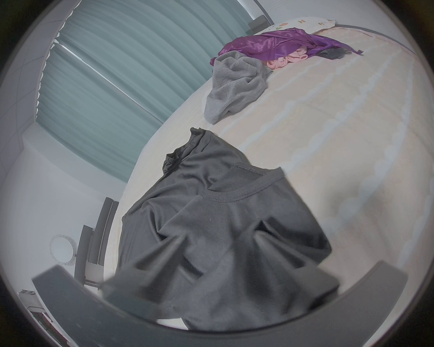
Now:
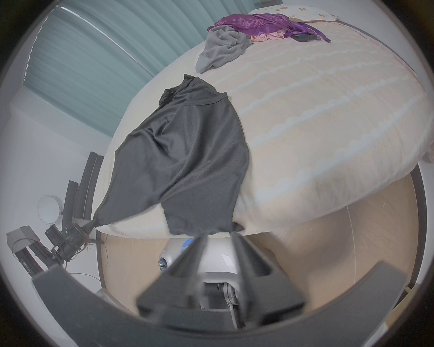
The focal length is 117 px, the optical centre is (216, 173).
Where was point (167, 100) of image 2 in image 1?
[172, 168]
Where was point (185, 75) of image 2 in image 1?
[192, 129]
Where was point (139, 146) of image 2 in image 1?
[143, 233]
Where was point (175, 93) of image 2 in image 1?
[181, 157]
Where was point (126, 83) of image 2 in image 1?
[136, 130]
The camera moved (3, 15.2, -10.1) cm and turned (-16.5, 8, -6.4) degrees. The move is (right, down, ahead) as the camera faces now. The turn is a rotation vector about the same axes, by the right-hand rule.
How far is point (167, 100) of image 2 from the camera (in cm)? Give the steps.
In image 1: (172, 168)
Lens distortion: too large to triangulate
Estimated depth ~ 35.7 cm
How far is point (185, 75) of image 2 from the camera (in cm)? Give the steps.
In image 1: (192, 129)
Lens distortion: too large to triangulate
Estimated depth ~ 33.5 cm
